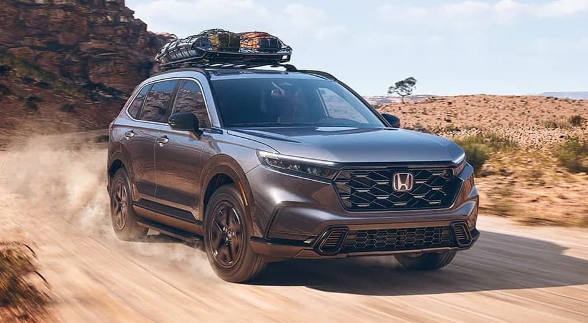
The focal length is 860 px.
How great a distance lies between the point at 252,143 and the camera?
6828mm

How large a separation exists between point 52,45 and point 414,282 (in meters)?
51.6

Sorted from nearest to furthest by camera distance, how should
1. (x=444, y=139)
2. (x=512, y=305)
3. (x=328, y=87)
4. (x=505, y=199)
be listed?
1. (x=512, y=305)
2. (x=444, y=139)
3. (x=328, y=87)
4. (x=505, y=199)

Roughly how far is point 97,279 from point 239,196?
149 centimetres

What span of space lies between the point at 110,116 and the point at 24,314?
42221 millimetres

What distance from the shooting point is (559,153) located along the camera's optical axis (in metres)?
16.9

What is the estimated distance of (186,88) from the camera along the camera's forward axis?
8.41m

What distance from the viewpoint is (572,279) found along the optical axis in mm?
7082

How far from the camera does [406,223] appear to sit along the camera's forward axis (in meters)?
6.37

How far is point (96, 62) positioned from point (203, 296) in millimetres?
50264

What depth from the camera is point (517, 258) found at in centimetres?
811

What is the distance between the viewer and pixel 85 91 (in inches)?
2002

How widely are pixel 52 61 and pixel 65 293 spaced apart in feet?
159

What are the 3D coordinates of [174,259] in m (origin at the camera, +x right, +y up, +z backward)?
(-1.15, -0.94, -8.28)

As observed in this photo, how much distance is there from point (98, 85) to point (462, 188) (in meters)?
48.4

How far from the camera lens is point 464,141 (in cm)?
2159

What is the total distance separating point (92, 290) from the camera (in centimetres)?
677

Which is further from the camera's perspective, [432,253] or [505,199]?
[505,199]

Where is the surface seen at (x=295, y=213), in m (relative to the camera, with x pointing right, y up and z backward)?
(0.01, -0.38, -6.34)

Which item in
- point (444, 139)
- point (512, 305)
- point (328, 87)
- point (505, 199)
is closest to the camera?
point (512, 305)

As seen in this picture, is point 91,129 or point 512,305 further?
point 91,129

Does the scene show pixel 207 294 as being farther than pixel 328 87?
No

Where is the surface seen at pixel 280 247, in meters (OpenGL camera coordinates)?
(-0.10, -0.65, -6.44)
